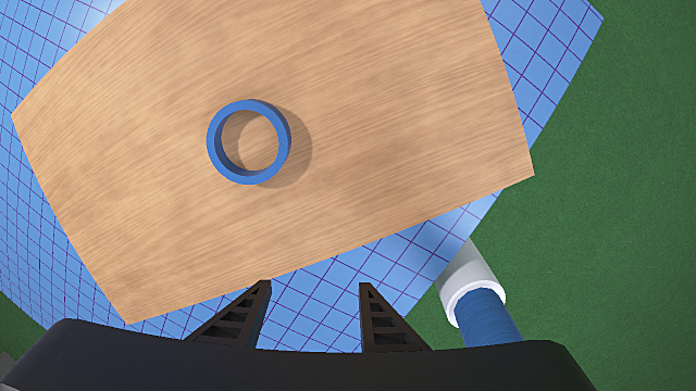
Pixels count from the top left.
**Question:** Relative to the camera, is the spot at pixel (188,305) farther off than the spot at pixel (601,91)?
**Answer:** no

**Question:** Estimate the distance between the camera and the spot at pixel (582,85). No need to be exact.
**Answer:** about 1008 mm

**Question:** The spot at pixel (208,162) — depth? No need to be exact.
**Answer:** about 402 mm

